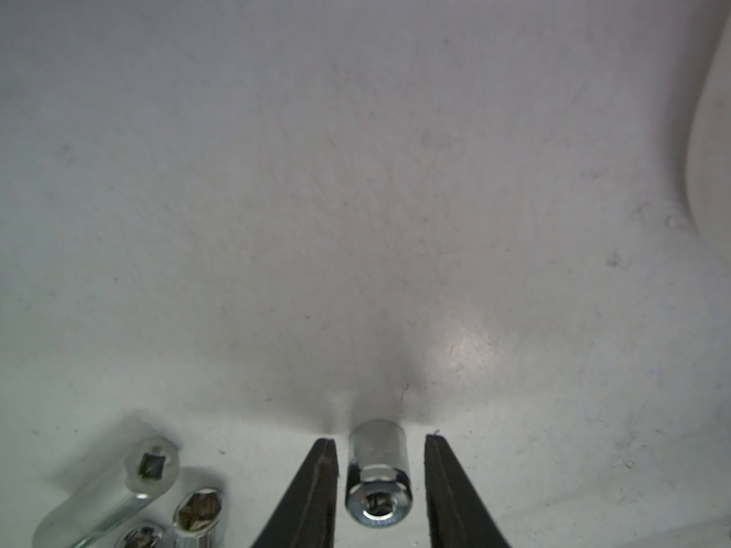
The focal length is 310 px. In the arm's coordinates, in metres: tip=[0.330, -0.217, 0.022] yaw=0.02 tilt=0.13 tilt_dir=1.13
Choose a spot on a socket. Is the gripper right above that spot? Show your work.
Socket: at (377, 475)
Spot straight below the gripper: (368, 447)
Gap right in the image ≈ 0.002 m
Gap up in the image ≈ 0.000 m
Image right, in the arm's axes = (cos(yaw), sin(yaw)) = (cos(0.02), sin(0.02)) = (1.000, 0.020)
Image up, in the arm's axes = (-sin(yaw), cos(yaw)) = (-0.020, 1.000)
Move = gap right * image right + gap up * image up = 0.002 * (1.000, 0.020) + 0.000 * (-0.020, 1.000) = (0.002, 0.000) m
New position = tip + move = (0.330, -0.217) + (0.002, 0.000) = (0.332, -0.217) m
Distance to move = sqrt(0.002^2 + 0.000^2) = 0.002 m
Lined up (within 0.02 m)? 0.002 < 0.02, so yes
